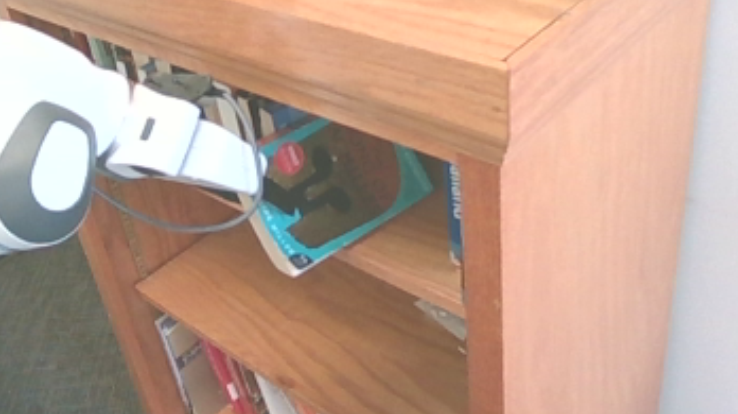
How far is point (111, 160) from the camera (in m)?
0.704
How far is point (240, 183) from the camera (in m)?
0.711
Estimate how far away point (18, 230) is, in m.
0.614
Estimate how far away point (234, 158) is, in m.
0.706
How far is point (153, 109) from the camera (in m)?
0.704
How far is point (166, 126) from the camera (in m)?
0.691
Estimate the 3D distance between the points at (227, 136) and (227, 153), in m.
0.014
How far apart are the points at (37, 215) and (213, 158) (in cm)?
15.2
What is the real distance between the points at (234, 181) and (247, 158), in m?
0.023
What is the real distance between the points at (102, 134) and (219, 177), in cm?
10.2
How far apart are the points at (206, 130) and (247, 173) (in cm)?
5.1
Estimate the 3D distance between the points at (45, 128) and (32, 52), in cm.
6.4
